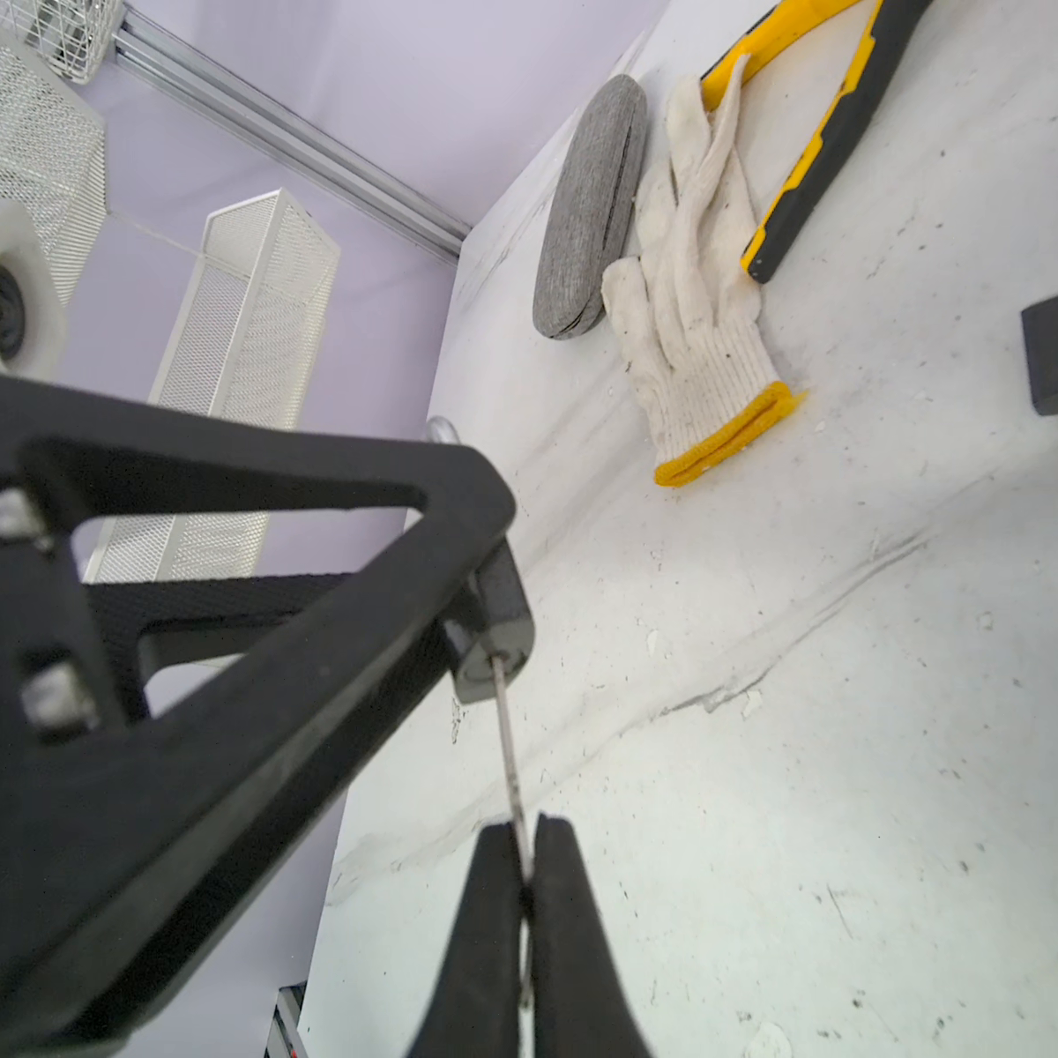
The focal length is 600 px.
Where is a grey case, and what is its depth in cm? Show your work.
Location: (586, 210)
Edges: (565, 339), (619, 75)
Size in the image = √((619 − 565)² + (339 − 75)²) = 269 px
Physical size ≈ 16.0 cm
Distance = focal length × physical size / size in the image = 600 × 16.0 / 269 = 35.7 cm
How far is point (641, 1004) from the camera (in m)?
0.216
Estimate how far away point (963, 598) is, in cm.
16.7
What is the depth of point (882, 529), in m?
0.191
